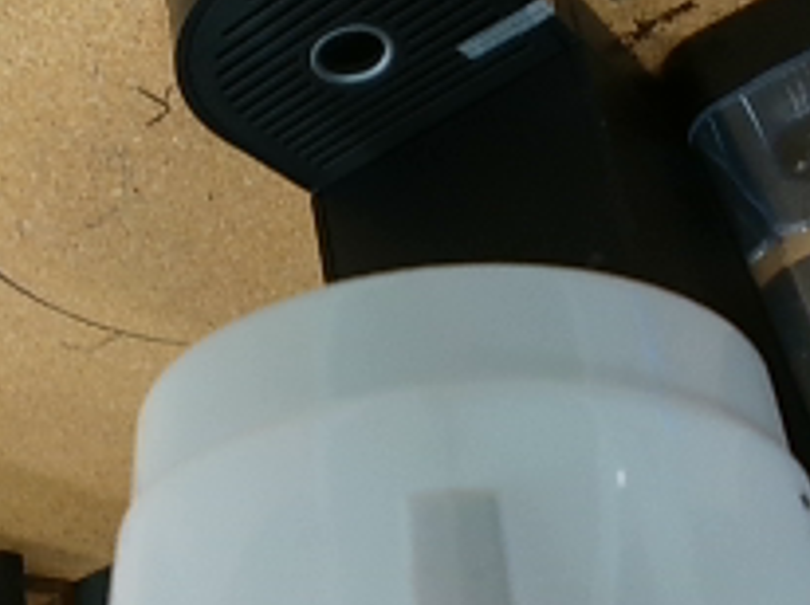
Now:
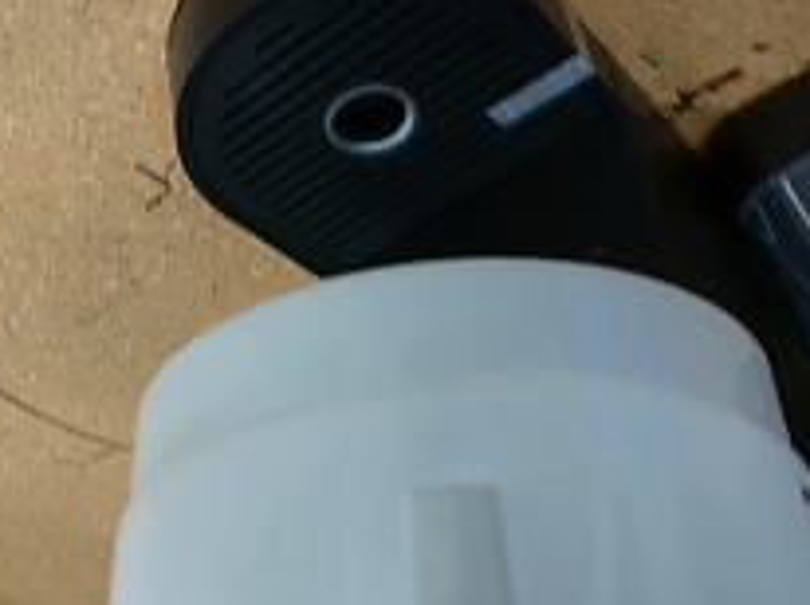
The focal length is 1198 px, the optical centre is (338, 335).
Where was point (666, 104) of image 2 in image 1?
[626, 32]
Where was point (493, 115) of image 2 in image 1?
[463, 50]
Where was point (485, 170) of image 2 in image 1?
[456, 98]
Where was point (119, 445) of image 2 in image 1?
[123, 333]
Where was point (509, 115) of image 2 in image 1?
[477, 50]
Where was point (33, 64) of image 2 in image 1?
[44, 2]
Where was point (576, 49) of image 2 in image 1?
out of view
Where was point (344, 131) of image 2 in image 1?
[327, 64]
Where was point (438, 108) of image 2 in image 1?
[413, 44]
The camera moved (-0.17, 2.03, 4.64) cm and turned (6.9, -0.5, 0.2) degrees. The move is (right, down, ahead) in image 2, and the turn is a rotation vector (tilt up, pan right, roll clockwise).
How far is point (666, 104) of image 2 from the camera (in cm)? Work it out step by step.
Match in image 1: (626, 32)
Lens distortion: small
Corrected for the turn = (626, 32) rotated by (-6.9, 0.5, -0.2) degrees = (630, 180)
Shift in y = 180 - 104 = 76 px
Pixels from centre = 180 - 335 = -155 px
Depth = (focal length * move down - pixels from centre * move ahead) / shift = (1198 * 2.03 - (-155) * 4.64) / 76 = (2431.94 - (-719.2)) / 76 = 3151.14 / 76 = 41.5 cm
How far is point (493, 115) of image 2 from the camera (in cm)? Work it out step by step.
Match in image 1: (463, 50)
Lens distortion: small
Corrected for the turn = (463, 50) rotated by (-6.9, 0.5, -0.2) degrees = (470, 198)
Shift in y = 198 - 115 = 83 px
Pixels from centre = 198 - 335 = -137 px
Depth = (focal length * move down - pixels from centre * move ahead) / shift = (1198 * 2.03 - (-137) * 4.64) / 83 = (2431.94 - (-635.68)) / 83 = 3067.62 / 83 = 37.0 cm
